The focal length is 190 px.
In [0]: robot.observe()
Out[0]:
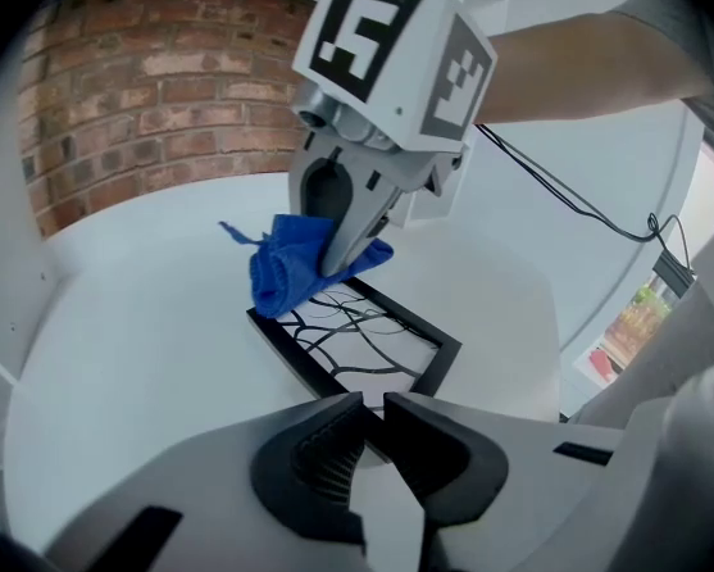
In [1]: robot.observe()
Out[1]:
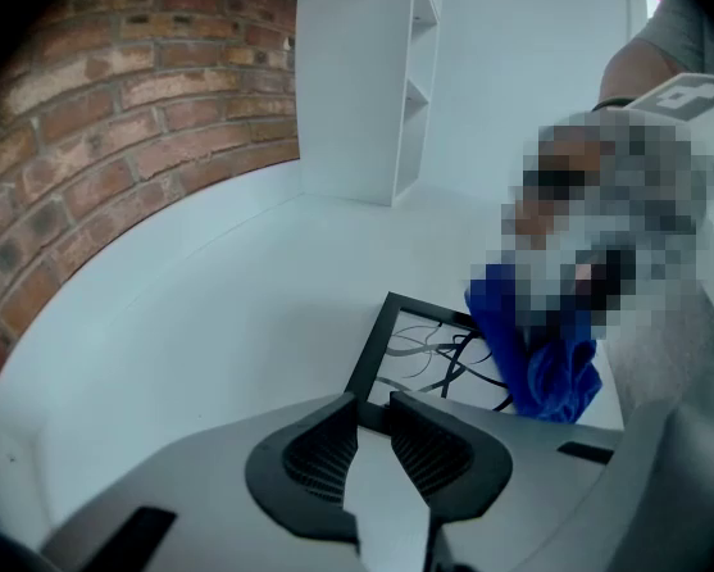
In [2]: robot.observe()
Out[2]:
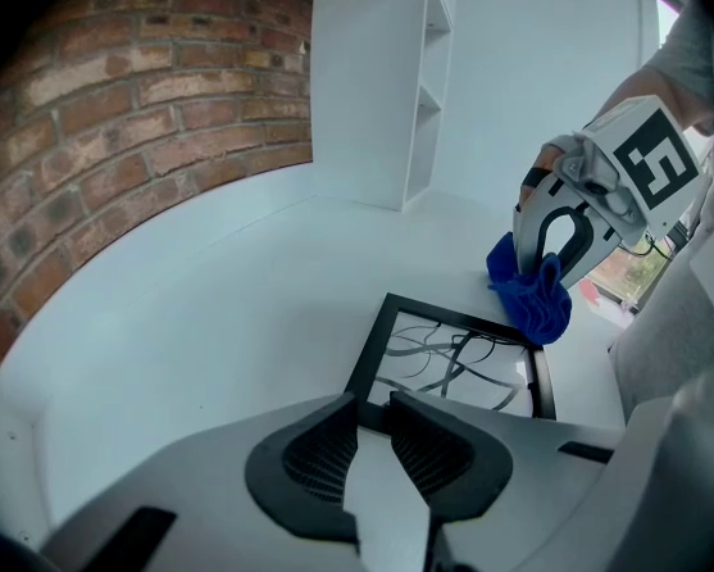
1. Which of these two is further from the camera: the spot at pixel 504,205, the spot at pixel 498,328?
The spot at pixel 504,205
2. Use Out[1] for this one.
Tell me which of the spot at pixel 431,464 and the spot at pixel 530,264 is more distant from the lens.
The spot at pixel 530,264
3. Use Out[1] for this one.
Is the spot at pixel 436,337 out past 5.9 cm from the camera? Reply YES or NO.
YES
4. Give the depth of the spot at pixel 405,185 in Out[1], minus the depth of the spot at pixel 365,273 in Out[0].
19.1 cm
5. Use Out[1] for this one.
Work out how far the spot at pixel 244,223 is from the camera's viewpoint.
32.0 cm
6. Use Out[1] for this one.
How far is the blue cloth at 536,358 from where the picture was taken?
7.7 cm
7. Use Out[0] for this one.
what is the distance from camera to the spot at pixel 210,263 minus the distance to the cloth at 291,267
8.5 cm
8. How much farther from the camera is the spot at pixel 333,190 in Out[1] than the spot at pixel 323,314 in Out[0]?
23.2 cm
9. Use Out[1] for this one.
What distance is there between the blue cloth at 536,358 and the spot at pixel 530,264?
5.3 cm
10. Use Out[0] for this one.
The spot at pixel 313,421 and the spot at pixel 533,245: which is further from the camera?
The spot at pixel 533,245
